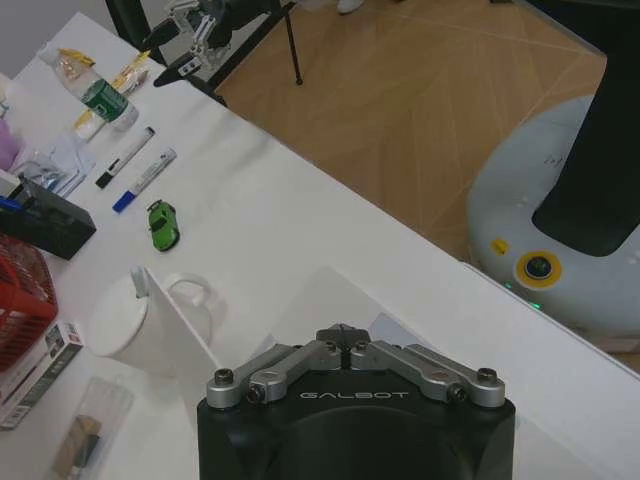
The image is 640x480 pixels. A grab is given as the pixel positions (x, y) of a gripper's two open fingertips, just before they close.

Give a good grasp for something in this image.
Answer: [[148, 241], [188, 217]]

